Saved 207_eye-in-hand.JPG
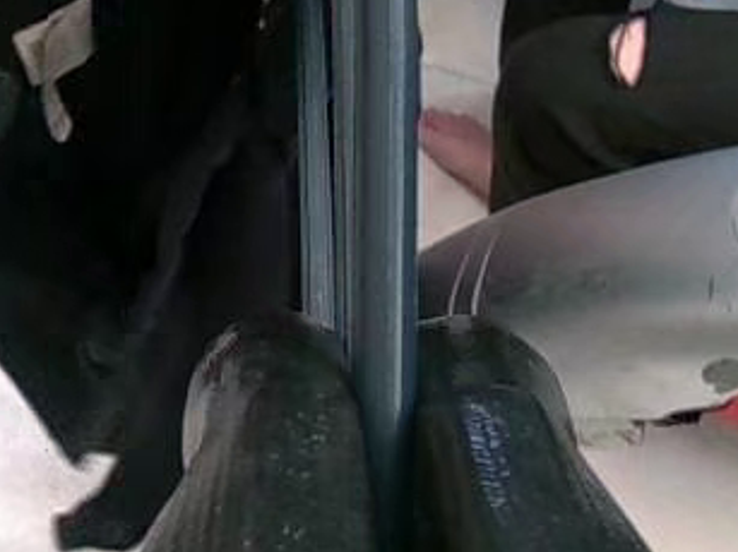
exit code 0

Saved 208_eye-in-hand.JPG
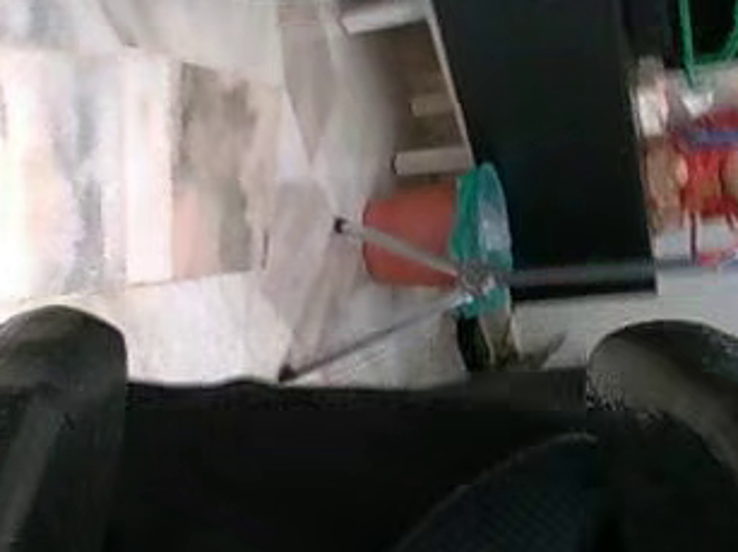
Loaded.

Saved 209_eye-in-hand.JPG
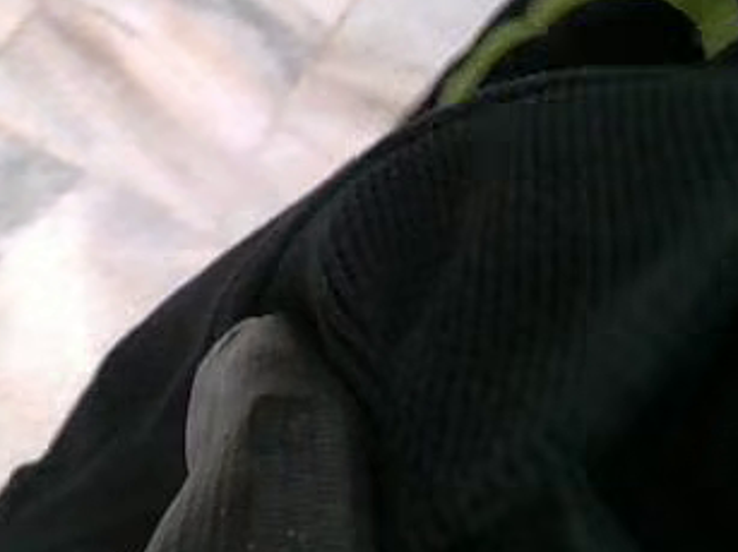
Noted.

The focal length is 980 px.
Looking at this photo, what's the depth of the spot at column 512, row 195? 3 inches
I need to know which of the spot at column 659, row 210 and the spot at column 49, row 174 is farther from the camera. the spot at column 49, row 174
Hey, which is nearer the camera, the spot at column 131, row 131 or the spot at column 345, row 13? the spot at column 131, row 131
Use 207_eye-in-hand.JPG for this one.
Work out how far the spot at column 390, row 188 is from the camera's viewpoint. 3 inches
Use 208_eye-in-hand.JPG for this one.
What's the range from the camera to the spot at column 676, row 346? 4 inches
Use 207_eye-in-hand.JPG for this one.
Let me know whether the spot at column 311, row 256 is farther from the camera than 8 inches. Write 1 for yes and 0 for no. 0
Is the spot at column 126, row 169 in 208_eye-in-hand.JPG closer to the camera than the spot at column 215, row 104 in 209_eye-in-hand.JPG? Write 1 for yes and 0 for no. 0
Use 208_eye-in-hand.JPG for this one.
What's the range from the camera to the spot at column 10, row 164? 39 inches
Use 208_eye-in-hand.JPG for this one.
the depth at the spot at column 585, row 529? 4 inches
